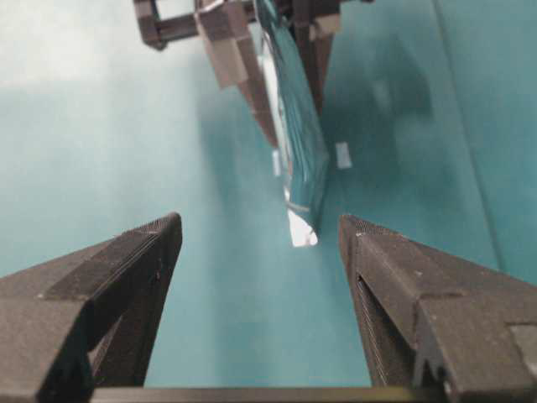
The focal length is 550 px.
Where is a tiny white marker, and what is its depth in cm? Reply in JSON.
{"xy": [343, 154], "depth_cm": 38.5}
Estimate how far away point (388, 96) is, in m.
0.393
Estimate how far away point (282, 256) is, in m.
0.372
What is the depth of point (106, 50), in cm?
42.2
